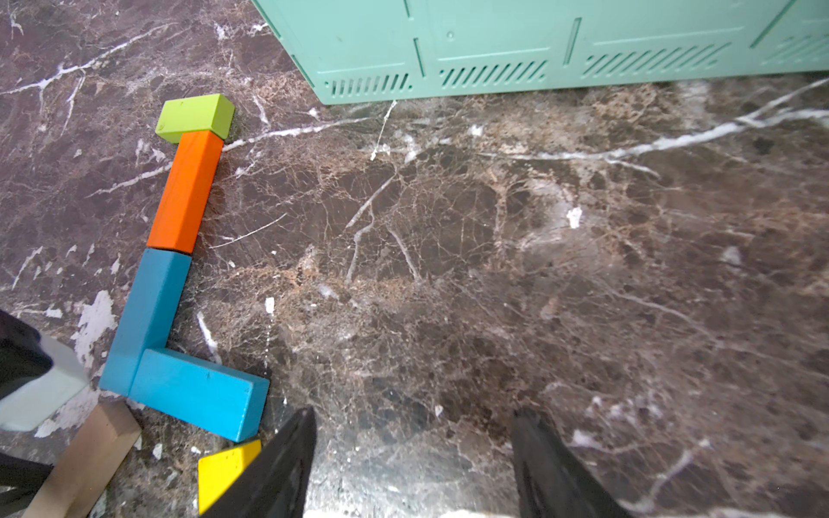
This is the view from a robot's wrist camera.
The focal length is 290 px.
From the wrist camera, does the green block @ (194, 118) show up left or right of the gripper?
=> left
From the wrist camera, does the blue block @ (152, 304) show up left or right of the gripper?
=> left
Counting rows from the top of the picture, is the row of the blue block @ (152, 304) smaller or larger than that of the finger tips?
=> smaller
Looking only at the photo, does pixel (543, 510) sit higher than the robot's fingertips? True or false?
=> false
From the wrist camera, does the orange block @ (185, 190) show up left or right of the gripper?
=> left
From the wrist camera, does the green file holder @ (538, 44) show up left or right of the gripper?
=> right
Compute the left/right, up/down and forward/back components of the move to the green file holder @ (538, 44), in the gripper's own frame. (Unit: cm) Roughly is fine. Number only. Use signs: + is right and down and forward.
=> [6, -11, 12]
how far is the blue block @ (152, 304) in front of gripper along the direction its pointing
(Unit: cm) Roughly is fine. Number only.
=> 10
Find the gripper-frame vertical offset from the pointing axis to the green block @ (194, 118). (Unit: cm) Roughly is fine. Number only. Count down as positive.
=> -8
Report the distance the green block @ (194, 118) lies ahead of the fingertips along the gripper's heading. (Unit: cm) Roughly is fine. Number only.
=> 19
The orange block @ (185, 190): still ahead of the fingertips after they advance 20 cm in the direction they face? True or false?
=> false
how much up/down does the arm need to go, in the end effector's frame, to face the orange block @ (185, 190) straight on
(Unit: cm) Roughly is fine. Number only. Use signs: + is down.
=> -3
